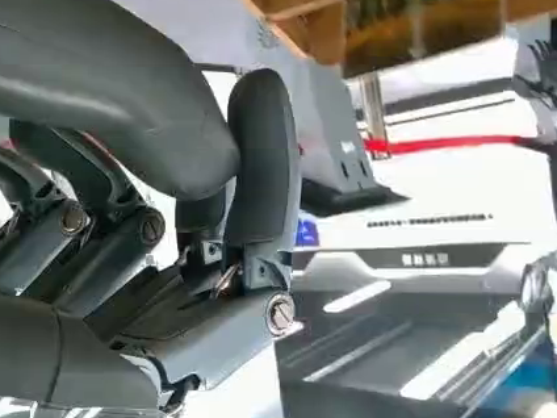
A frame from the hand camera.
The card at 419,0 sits nineteen centimetres from the camera.
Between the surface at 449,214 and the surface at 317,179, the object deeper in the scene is the surface at 449,214.
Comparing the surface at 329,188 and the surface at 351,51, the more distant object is the surface at 329,188.
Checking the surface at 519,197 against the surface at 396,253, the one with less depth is the surface at 519,197.
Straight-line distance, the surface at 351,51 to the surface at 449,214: seven hundred eighty-nine centimetres.
